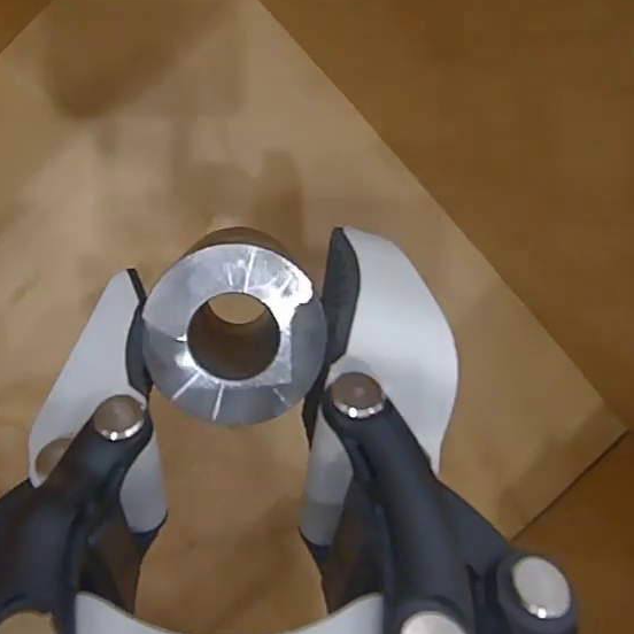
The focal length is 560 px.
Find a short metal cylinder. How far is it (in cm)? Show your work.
Location: (285, 366)
Edges: (170, 269), (301, 400)
Apparent size = sqrt((301 - 170)**2 + (400 - 269)**2) = 185 px
Real size ~ 3.7 cm
Depth = focal length * real size / apparent size = 560 * 3.7 / 185 = 11.2 cm
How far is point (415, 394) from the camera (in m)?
0.093
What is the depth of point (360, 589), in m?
0.073
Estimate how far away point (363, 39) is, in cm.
16.2
